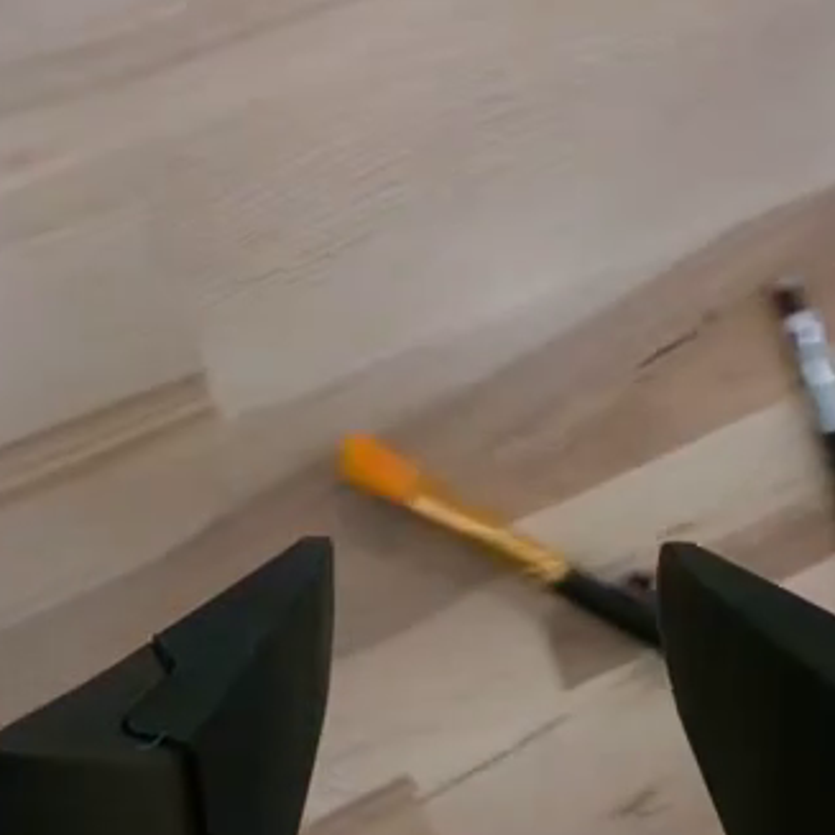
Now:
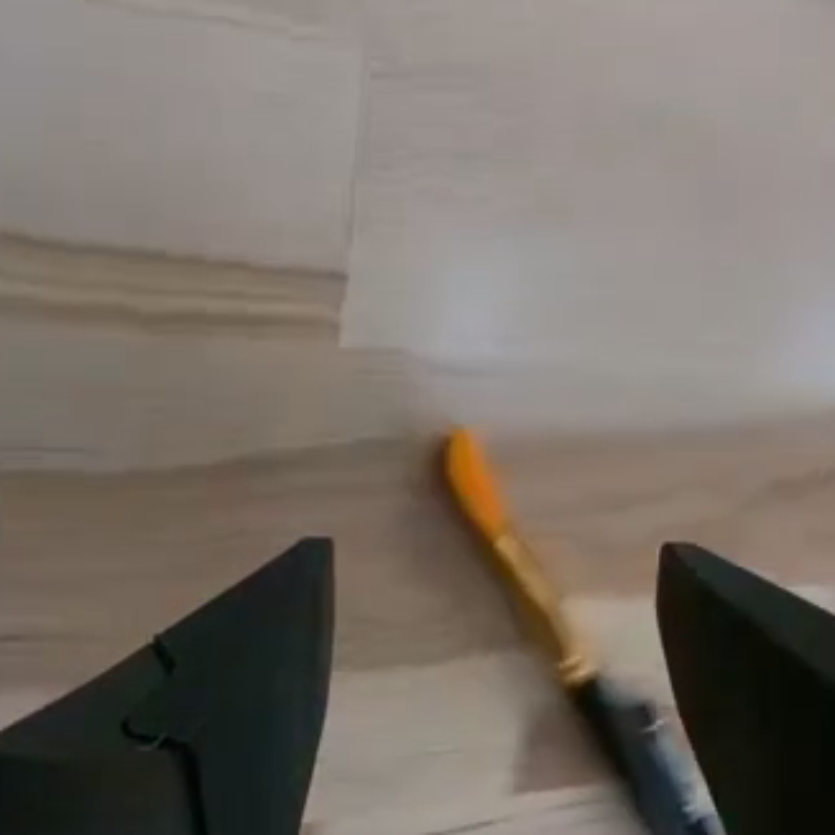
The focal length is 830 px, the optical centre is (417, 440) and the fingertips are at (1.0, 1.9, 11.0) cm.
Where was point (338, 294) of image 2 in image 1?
[206, 385]
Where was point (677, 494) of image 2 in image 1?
[570, 397]
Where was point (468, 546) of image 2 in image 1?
[408, 514]
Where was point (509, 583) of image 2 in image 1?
[447, 530]
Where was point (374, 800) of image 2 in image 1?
[445, 738]
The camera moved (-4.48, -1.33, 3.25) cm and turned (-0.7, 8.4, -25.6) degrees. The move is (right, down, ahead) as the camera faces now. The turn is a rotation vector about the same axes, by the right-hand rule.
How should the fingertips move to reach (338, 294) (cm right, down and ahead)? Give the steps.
Same point in image 1: (206, 385)
Lens distortion: small
With the camera's turn undone = (206, 385) rotated by (0.7, -8.4, 25.6) degrees = (124, 255)
Shift in x = 124 − 338 = -214 px
Pixels from centre = 124 − 417 = -293 px
Depth = (focal length × move right − pixels from centre × move ahead) / shift = (830 × (-4.48) − (-293) × 3.25) / (-214) = (-3718.4 − (-952.25)) / (-214) = -2766.15 / (-214) = 12.9 cm
Right of the camera = (x − centre x) × depth / focal length = (338 − 417) × 12.9 / 830 = -1.2 cm
Down from the camera = (y − centre y) × depth / focal length = (294 − 440) × 12.9 / 830 = -2.3 cm
Offset = (right, down, depth) − fingertips = (-1.2, -2.3, 12.9) − (1.0, 1.9, 11.0) = (-2.2, -4.2, 1.9) cm
Would closing now pinch that exact spot? no
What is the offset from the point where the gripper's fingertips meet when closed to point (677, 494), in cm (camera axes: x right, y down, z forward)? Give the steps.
Same point in image 1: (570, 397)
Lens distortion: small
With the camera's turn undone = (570, 397) rotated by (0.7, -8.4, 25.6) degrees = (456, 431)
Shift in x = 456 − 677 = -221 px
Pixels from centre = 456 − 417 = 39 px
Depth = (focal length × move right − pixels from centre × move ahead) / shift = (830 × (-4.48) − 39 × 3.25) / (-221) = (-3718.4 − 126.75) / (-221) = -3845.15 / (-221) = 17.4 cm
Right of the camera = (x − centre x) × depth / focal length = (677 − 417) × 17.4 / 830 = 5.5 cm
Down from the camera = (y − centre y) × depth / focal length = (494 − 440) × 17.4 / 830 = 1.1 cm
Offset = (right, down, depth) − fingertips = (5.5, 1.1, 17.4) − (1.0, 1.9, 11.0) = (4.5, -0.8, 6.4) cm
Would closing now pinch that exact spot? no
